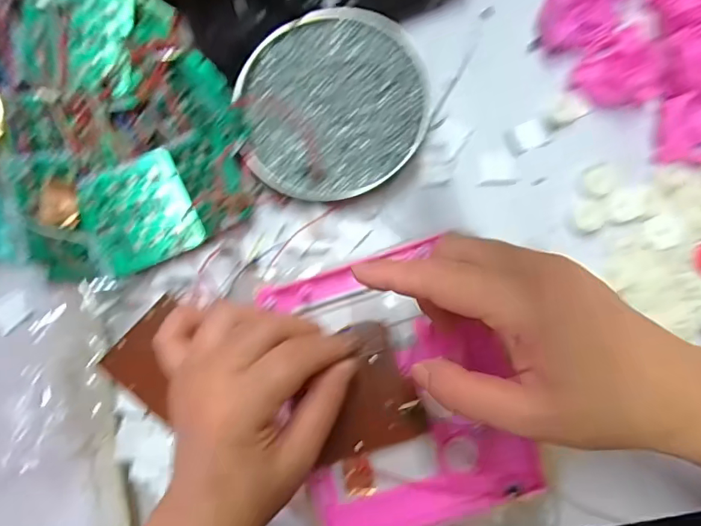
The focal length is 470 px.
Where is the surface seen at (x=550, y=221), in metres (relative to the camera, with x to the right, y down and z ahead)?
(0.138, -0.028, 0.339)

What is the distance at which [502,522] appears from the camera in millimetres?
274

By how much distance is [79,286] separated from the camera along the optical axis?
32.9 cm

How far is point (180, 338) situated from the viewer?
25.3 cm

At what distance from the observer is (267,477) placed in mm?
212

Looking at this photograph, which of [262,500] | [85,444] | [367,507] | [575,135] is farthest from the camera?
[575,135]

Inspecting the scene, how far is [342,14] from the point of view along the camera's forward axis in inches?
13.88

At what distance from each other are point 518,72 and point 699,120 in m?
0.120

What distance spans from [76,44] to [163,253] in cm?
15.3

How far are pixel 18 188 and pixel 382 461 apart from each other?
30.2 cm

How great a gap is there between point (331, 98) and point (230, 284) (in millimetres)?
154

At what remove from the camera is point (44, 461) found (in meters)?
0.294

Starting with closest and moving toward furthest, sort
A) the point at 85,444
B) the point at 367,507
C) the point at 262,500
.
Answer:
1. the point at 262,500
2. the point at 367,507
3. the point at 85,444

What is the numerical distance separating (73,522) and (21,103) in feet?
0.951

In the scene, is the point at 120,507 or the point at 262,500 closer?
the point at 262,500

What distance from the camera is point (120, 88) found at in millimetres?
329

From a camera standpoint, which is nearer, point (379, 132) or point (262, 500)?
point (262, 500)

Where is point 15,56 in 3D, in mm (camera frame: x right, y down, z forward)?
(-224, -136, 312)

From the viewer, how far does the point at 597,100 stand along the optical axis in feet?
1.131

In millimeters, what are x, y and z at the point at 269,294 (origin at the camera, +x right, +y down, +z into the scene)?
(-52, 21, 293)

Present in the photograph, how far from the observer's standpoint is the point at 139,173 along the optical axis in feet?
1.082

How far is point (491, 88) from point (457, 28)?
0.056m

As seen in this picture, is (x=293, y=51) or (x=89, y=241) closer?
(x=89, y=241)
